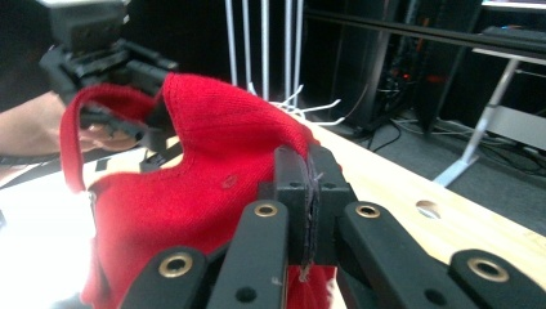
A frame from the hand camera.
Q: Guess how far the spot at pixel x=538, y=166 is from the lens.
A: 1.66 meters
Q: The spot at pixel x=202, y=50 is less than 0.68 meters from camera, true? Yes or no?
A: no
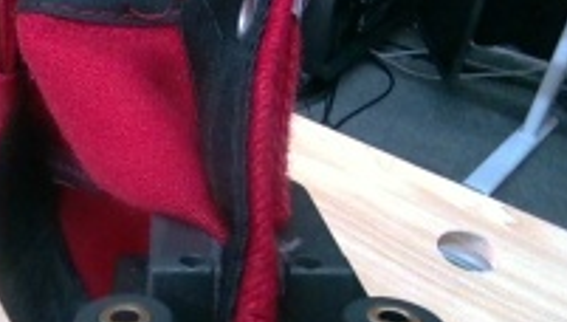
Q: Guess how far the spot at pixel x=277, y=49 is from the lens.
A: 0.08 meters
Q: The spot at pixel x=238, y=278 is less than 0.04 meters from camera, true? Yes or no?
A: no
